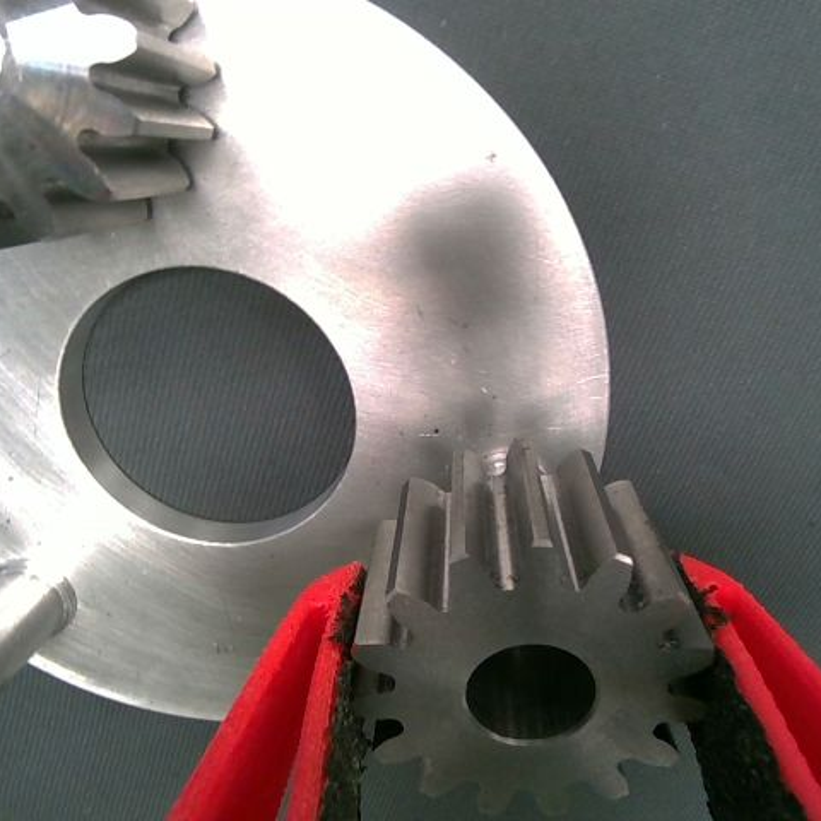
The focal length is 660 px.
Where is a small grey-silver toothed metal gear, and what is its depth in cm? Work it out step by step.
Position in the image: (529, 628)
Edge pixels: (364, 596), (702, 667)
Span in the image = √((702 − 364)² + (667 − 596)²) = 345 px
Actual span ≈ 4.0 cm
Depth = focal length × actual span ÷ span in the image = 660 × 4.0 ÷ 345 = 7.7 cm
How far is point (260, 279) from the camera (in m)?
0.10
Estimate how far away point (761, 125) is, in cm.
9.9
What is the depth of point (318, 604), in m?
0.08
